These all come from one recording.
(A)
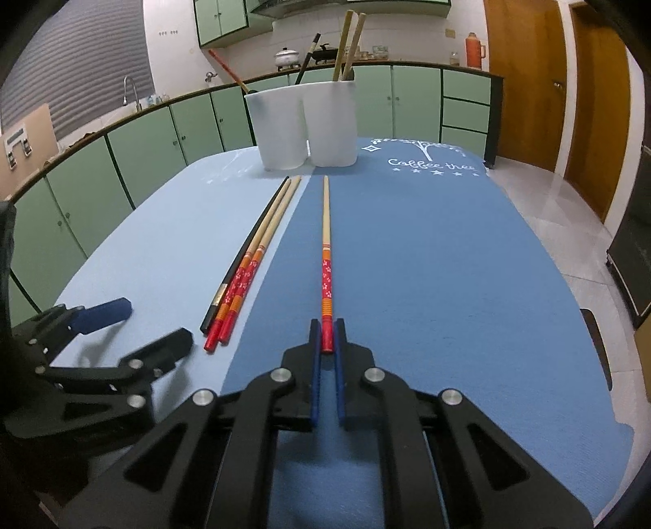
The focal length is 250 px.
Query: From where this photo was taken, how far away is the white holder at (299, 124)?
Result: Approx. 29.9 cm
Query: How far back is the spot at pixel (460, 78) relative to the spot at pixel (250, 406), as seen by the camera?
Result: Approx. 111.8 cm
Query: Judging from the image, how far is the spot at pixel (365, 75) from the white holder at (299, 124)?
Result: Approx. 168.4 cm
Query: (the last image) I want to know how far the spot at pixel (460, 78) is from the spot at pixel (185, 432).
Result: Approx. 201.8 cm
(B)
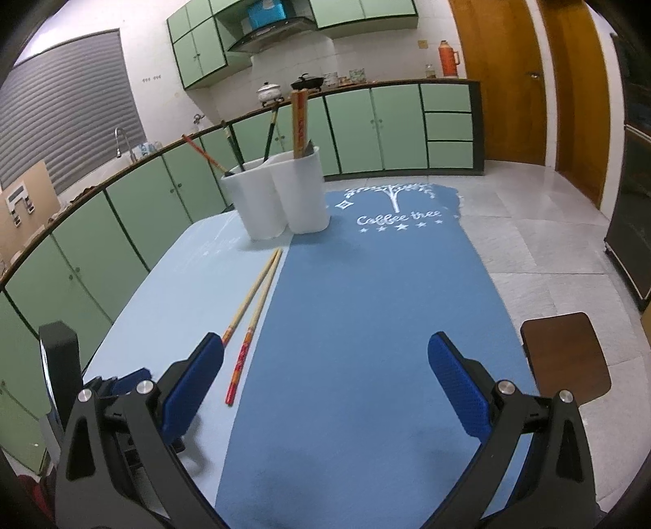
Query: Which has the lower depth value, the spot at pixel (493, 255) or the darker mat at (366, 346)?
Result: The darker mat at (366, 346)
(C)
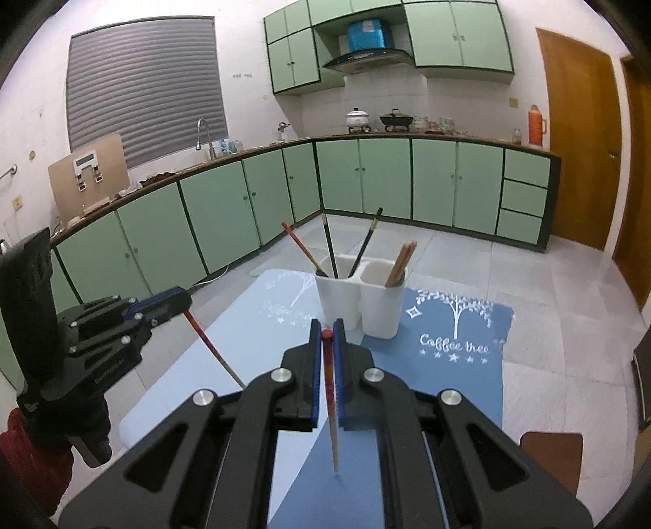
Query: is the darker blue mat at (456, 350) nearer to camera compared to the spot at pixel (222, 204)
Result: Yes
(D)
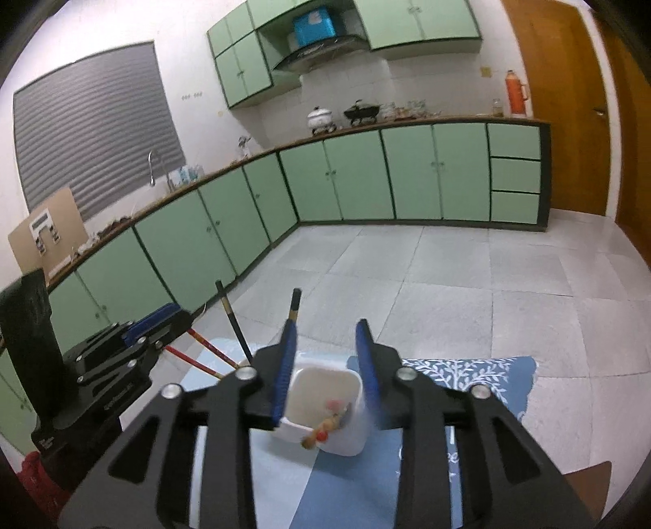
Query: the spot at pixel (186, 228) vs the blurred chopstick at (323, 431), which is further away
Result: The spot at pixel (186, 228)
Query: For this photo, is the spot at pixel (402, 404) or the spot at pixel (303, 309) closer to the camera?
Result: The spot at pixel (402, 404)
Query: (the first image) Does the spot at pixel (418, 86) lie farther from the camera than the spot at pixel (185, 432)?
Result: Yes
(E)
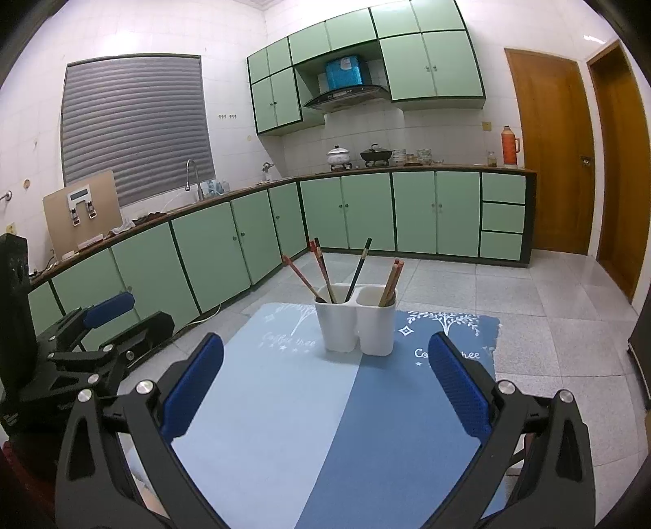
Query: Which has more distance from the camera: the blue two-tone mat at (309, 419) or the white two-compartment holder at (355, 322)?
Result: The white two-compartment holder
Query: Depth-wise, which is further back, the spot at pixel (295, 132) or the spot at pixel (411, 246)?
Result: The spot at pixel (295, 132)
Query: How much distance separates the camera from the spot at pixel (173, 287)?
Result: Approx. 137.9 cm
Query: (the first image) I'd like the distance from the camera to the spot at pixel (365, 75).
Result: Approx. 142.2 cm
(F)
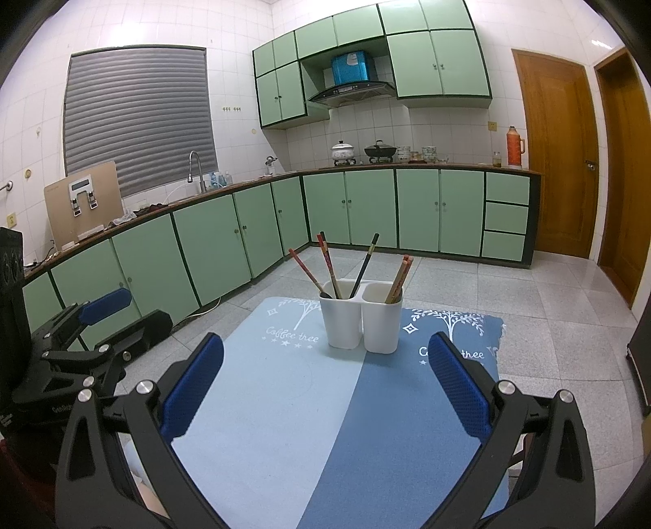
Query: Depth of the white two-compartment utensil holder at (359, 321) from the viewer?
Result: Approx. 45.5 cm
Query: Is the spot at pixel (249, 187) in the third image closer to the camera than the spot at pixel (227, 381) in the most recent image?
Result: No
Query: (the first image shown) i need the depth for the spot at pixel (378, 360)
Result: Approx. 12.5 cm
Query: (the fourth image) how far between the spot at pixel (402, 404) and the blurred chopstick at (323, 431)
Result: Approx. 6.1 cm
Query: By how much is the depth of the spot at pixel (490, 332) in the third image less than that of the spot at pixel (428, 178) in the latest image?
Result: 133.9 cm
